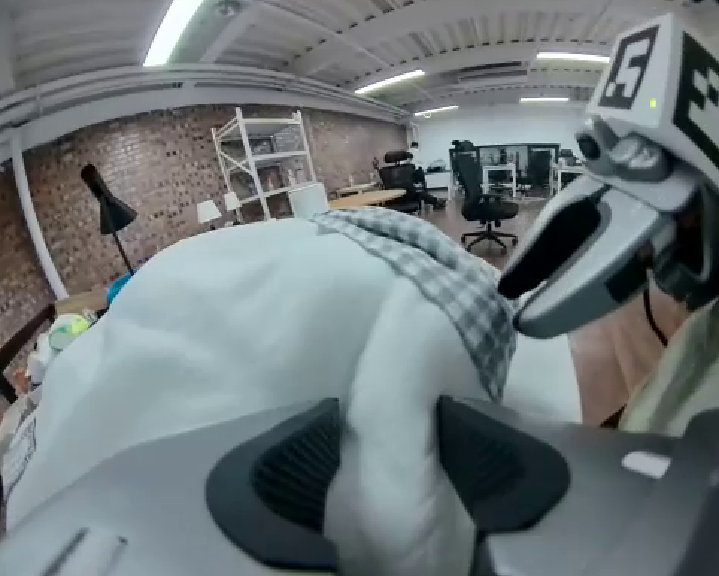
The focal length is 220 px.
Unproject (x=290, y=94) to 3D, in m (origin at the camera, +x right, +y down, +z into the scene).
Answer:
(-1.183, -3.099, 2.948)

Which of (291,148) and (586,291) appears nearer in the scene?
(586,291)

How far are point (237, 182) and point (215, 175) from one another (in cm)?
30.2

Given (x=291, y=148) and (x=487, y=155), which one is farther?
(x=487, y=155)

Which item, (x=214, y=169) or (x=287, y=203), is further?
(x=287, y=203)

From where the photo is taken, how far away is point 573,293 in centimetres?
9.1

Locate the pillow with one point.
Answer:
(228, 333)

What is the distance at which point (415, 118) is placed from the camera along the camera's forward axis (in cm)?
526.3

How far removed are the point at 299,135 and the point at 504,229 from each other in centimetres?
345.8

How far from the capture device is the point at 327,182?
156.39 inches

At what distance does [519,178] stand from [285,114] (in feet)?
17.890

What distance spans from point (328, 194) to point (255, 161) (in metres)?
1.829

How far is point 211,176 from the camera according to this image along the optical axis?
2388mm

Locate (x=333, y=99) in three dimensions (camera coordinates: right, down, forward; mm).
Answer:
(-577, -3621, 3614)

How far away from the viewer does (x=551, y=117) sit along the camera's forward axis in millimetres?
3480

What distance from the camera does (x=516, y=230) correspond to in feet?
8.227

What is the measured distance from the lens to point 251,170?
7.260ft

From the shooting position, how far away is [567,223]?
4.80 inches
